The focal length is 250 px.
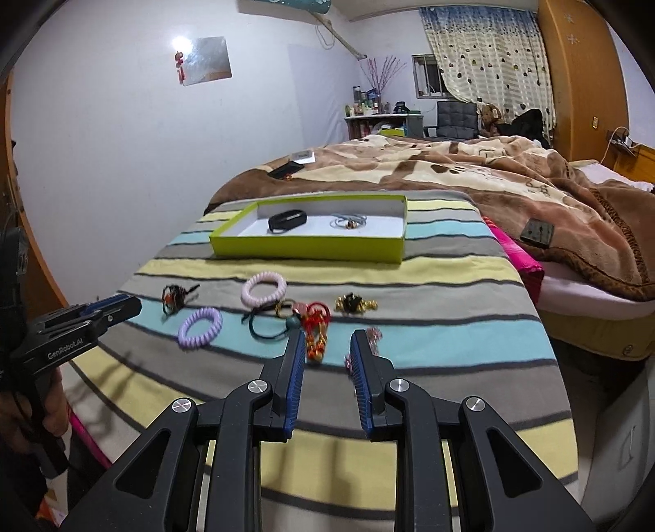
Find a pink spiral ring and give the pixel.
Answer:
(263, 289)

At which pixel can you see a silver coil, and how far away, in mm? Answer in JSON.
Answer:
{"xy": [348, 221], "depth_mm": 368}

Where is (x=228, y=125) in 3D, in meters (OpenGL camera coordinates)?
(-0.700, 1.071, -1.479)

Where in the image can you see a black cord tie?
(268, 323)

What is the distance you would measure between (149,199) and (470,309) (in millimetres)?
1690

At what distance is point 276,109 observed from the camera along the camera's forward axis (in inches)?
68.12

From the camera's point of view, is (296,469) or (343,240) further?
(343,240)

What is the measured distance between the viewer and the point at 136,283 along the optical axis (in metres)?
0.340

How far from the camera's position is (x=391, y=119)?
2.225 metres

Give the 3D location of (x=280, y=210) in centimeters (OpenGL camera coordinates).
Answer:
(-8.4, 12.0, -45.4)

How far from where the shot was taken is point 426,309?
21.5 centimetres

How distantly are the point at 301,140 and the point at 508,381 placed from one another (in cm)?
234.0

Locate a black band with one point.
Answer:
(287, 219)

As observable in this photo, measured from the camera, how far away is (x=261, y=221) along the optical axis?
456mm

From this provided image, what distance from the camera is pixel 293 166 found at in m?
1.033

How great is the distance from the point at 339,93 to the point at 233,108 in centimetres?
131.8

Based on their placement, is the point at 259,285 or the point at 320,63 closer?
the point at 259,285

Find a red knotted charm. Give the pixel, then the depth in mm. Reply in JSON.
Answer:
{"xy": [317, 332], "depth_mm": 207}

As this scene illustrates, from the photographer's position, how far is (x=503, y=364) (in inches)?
5.86

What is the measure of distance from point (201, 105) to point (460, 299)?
184.8 centimetres

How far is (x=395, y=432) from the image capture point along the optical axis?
0.213 feet

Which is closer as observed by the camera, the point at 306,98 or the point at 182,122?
the point at 182,122

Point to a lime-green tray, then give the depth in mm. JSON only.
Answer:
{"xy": [306, 247], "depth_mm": 304}
